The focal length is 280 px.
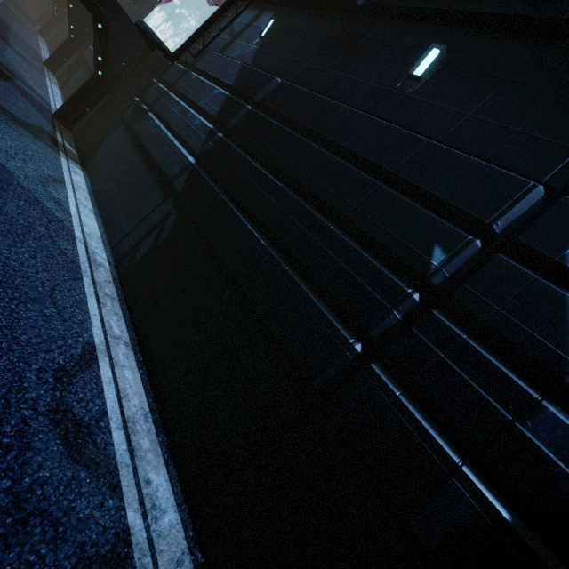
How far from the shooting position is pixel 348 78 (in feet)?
19.4

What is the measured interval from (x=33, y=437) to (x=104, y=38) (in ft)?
47.3

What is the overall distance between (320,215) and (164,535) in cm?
459

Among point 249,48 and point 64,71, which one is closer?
point 249,48

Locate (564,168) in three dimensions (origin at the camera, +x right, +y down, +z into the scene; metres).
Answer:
(3.38, -1.40, 3.44)

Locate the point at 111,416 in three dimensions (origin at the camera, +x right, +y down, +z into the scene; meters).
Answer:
(-2.30, 1.76, 3.79)

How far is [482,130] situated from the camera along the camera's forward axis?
13.5 feet

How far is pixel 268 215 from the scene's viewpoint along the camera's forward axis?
4965mm

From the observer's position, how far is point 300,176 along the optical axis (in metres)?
5.02

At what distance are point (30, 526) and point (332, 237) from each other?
171 inches

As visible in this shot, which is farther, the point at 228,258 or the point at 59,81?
the point at 59,81

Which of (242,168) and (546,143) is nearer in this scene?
(546,143)

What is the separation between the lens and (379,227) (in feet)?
12.9

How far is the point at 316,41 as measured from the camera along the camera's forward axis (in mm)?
7059

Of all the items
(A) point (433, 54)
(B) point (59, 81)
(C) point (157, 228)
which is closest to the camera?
(A) point (433, 54)

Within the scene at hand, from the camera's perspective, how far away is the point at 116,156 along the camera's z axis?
31.0 feet

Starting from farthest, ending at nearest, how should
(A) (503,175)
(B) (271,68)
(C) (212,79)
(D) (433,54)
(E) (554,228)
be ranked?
1. (C) (212,79)
2. (B) (271,68)
3. (D) (433,54)
4. (A) (503,175)
5. (E) (554,228)

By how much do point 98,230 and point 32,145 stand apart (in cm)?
339

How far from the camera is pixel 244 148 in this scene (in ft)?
21.3

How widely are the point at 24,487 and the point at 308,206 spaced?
466 centimetres

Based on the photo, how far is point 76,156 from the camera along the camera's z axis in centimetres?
1043

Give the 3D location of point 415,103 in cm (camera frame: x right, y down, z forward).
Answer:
(224, -309, 486)

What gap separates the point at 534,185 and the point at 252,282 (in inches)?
149
